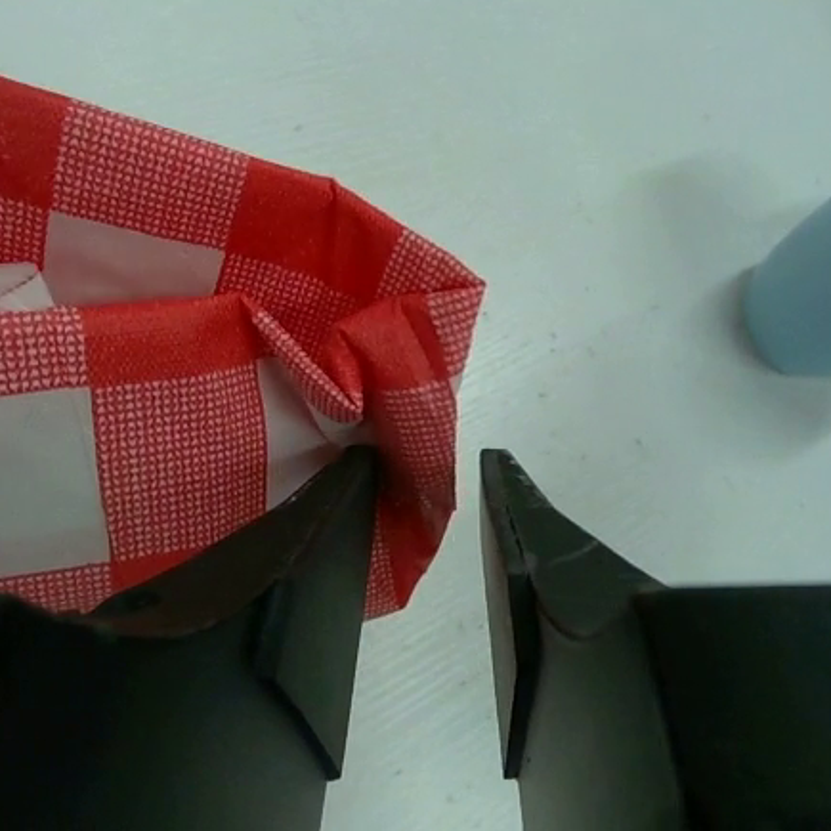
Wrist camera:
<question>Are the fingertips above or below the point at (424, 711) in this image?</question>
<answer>above</answer>
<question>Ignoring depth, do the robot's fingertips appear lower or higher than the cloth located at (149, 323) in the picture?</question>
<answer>lower</answer>
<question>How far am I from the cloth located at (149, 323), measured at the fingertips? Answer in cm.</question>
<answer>6.0 centimetres</answer>
